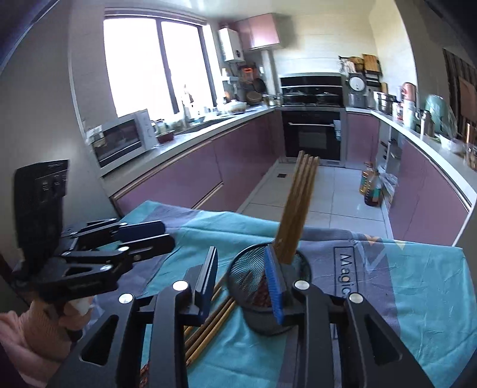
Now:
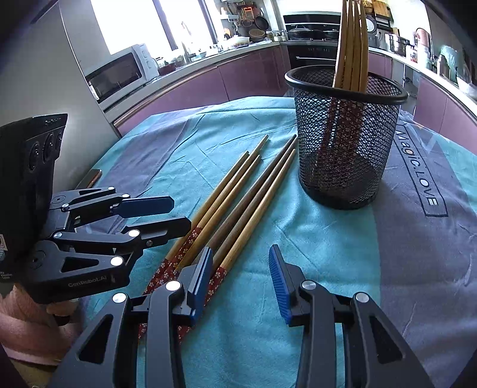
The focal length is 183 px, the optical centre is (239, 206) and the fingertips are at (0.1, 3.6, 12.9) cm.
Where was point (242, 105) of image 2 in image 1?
[218, 224]
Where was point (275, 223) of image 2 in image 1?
[222, 339]
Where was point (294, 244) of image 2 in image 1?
[230, 352]
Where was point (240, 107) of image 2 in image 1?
[216, 227]
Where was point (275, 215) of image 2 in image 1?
[222, 334]
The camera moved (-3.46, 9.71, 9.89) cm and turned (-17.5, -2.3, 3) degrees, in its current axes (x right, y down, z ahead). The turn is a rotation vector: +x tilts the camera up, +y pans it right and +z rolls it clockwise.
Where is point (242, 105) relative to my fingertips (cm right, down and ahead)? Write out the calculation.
Same point in image 1: (218, 224)
Lens distortion: too large to triangulate
Depth ≈ 28.2 cm
Right of the camera ≈ 0.5 cm
Down from the camera ≈ -17.5 cm
Offset = (right, down, depth) − fingertips = (0.5, -17.5, 28.2) − (0.1, 3.6, 12.9) = (0.4, -21.1, 15.3) cm
Is that point where the fingertips would close? no
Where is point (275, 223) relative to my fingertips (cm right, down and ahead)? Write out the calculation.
Same point in image 1: (222, 339)
Lens distortion: too large to triangulate
Depth ≈ 14.1 cm
Right of the camera = (x − centre x) × depth / focal length = (275 − 239) × 14.1 / 183 = 2.8 cm
Down from the camera = (y − centre y) × depth / focal length = (223 − 206) × 14.1 / 183 = 1.3 cm
Offset = (right, down, depth) − fingertips = (2.8, 1.3, 14.1) − (0.1, 3.6, 12.9) = (2.7, -2.3, 1.2) cm
Is that point where the fingertips would close? no
